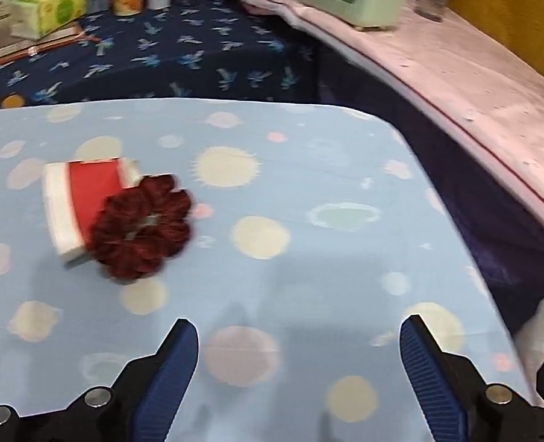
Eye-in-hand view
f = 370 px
Which has the lower depth value, the point at (398, 289) or the point at (307, 362)?
point at (307, 362)
dist the point at (237, 105) to the blue spotted tablecloth located at (283, 265) (cm)?
24.0
Need depth of the blue spotted tablecloth located at (283, 265) from the camera. (Unit: cm)
29.1
The point at (307, 362) from the point at (343, 93), distance (cm)?
69.2
Figure out whether the point at (343, 93) or the point at (241, 238) is nearer the camera.
point at (241, 238)
Distance of the point at (271, 430) relative to the point at (398, 289) (cm)?
15.4
Give me the direct distance from the point at (241, 238) to the point at (453, 171). (Unit: cm)
50.8
Depth of the point at (237, 105) from the viewer (cm)?
44.4
